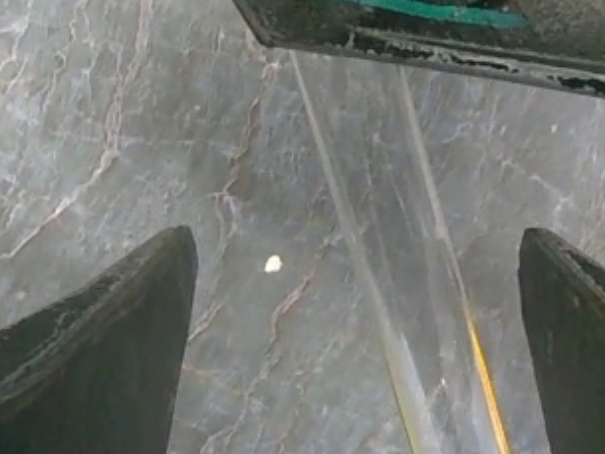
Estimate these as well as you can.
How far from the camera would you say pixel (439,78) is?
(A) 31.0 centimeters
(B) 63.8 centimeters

A

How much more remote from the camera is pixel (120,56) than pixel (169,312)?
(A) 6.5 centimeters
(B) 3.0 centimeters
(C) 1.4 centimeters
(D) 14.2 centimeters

D

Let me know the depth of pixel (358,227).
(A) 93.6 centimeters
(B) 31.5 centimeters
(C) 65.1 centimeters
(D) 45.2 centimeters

B

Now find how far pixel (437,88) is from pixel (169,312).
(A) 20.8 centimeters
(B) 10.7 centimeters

A

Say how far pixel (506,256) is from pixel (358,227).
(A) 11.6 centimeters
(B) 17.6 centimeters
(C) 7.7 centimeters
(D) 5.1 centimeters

C

